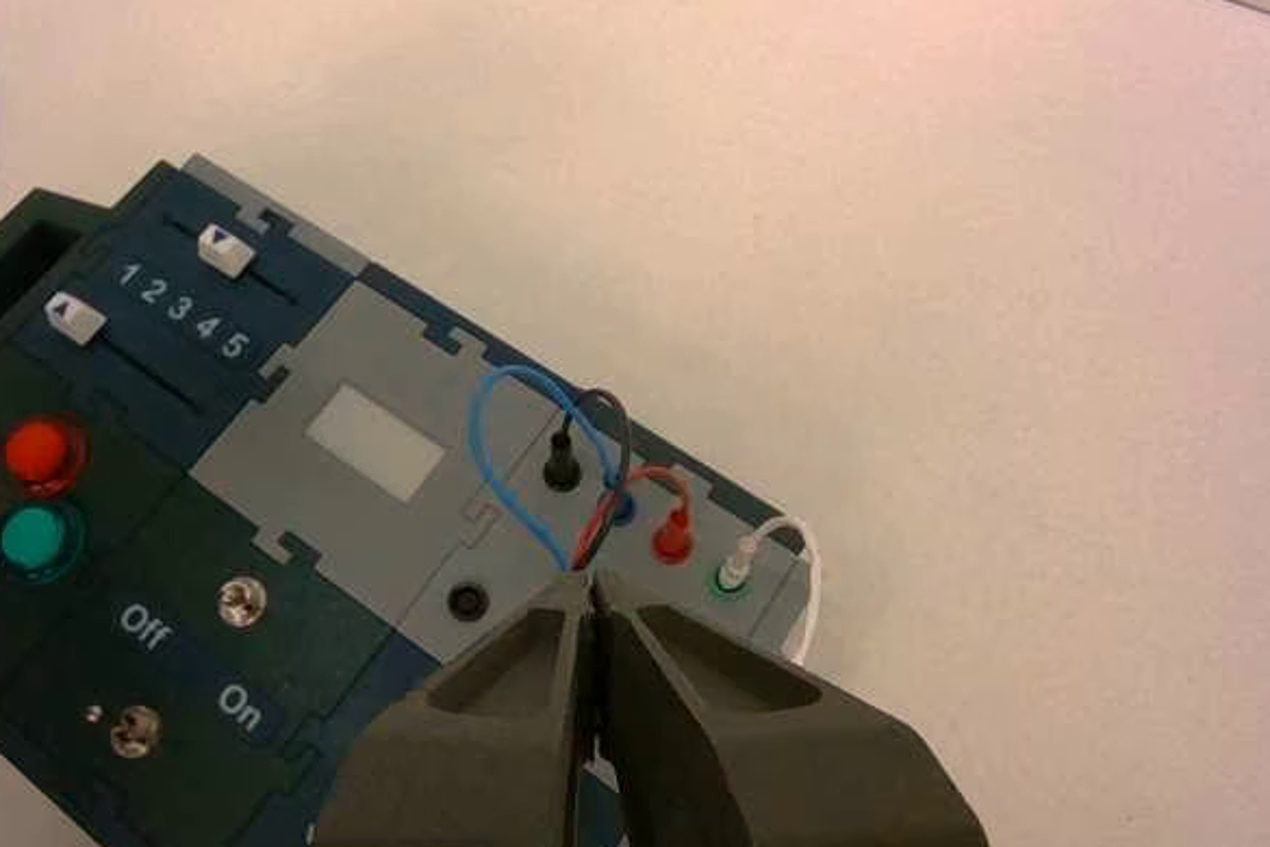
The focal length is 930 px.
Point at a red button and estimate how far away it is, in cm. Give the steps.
Position in the image: (42, 450)
Edges: (45, 418), (45, 496)
Span in the image = 496 − 418 = 78 px
True span ≈ 2.9 cm
Distance from the camera = focal length × true span / span in the image = 930 × 2.9 / 78 = 34.6 cm
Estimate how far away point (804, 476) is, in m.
0.411
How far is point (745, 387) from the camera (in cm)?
42.8
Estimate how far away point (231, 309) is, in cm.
36.1
